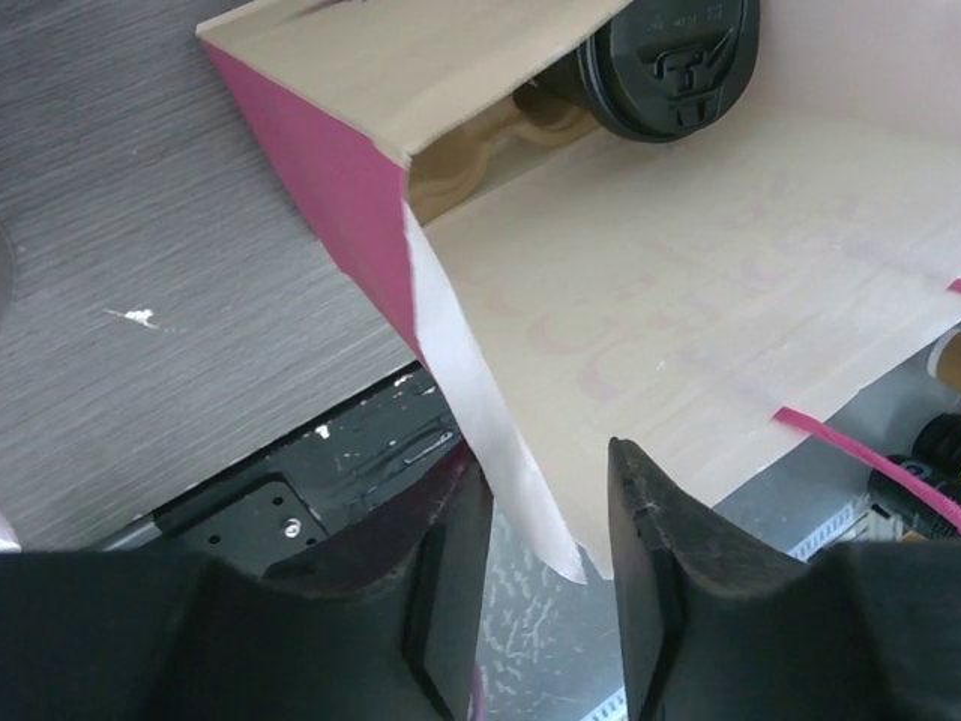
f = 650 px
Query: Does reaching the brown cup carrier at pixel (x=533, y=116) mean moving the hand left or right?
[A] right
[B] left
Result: B
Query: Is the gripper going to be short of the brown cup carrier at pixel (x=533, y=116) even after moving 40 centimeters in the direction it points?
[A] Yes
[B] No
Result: B
